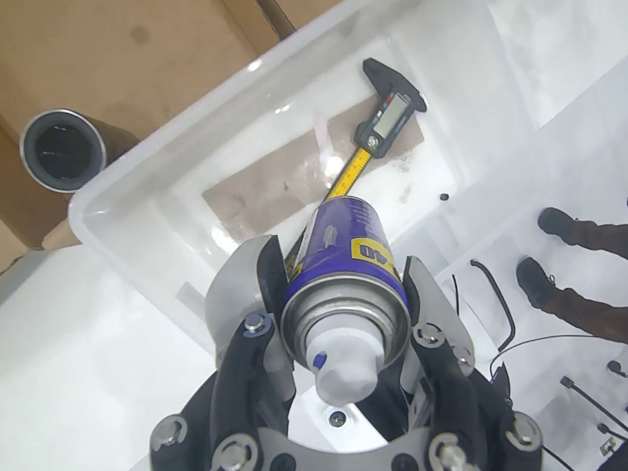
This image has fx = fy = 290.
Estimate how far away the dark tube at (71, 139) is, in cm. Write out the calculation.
Actual size ≈ 5.3 cm
Edges: (29, 173), (97, 120)
Apparent size = √((97 - 29)² + (173 - 120)²) = 86 px
Distance = focal length · actual size / apparent size = 290 · 5.3 / 86 = 17.9 cm
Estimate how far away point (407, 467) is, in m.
0.06
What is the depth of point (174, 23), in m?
0.22
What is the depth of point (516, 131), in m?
0.23
